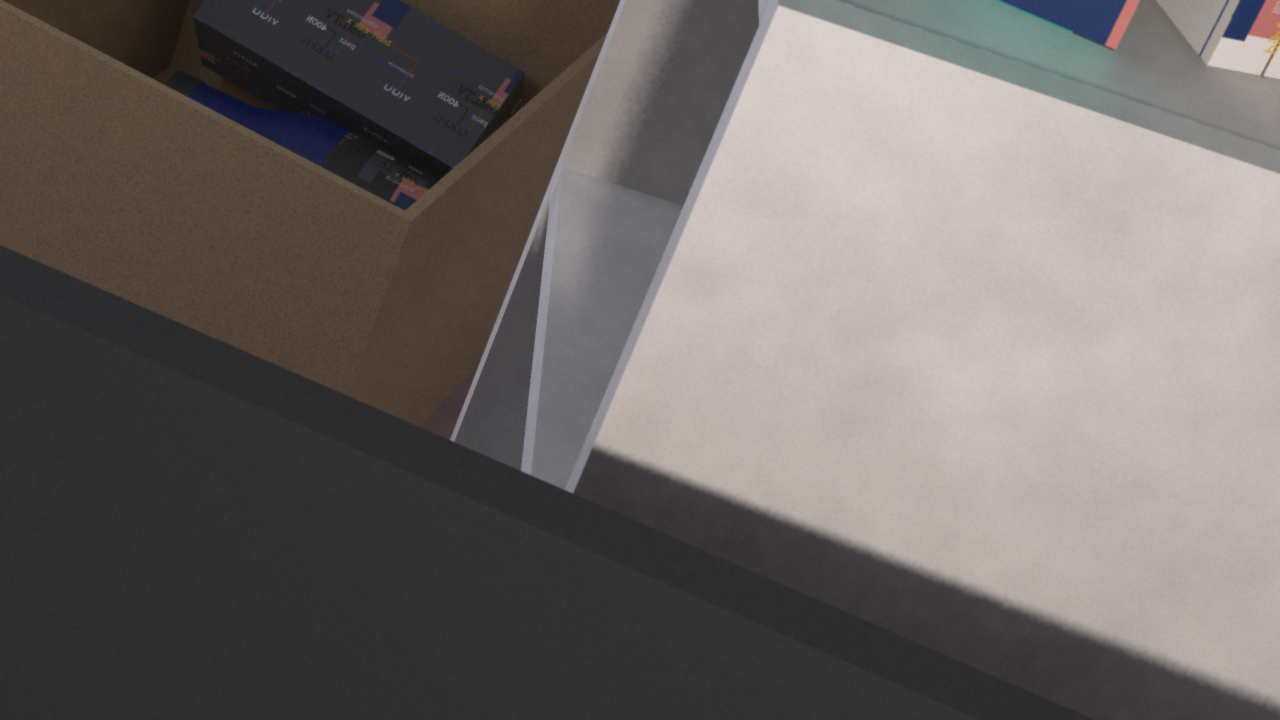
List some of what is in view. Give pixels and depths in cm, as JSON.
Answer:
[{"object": "box", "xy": [365, 71], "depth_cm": 177.0}]

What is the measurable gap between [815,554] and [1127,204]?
135mm

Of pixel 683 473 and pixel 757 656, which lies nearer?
pixel 757 656

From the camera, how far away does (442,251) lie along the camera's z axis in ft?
4.917

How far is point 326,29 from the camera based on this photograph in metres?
1.778

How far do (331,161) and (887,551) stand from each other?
3.298 feet

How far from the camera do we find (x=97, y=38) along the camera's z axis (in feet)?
5.732

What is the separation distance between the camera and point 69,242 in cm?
148.1

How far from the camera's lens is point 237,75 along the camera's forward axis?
1820mm

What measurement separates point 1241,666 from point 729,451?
16.2 cm

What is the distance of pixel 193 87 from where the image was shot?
5.869 feet

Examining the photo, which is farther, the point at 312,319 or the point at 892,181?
the point at 312,319

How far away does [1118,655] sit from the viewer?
32.21 inches

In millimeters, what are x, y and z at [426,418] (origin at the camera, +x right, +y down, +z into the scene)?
(-123, 34, 1668)

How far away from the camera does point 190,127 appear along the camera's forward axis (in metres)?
1.427

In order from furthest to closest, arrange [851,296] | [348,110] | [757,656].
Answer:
[348,110]
[851,296]
[757,656]

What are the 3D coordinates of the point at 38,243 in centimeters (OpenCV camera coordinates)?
(-30.8, -6.0, 148.8)

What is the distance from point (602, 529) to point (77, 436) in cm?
13.3
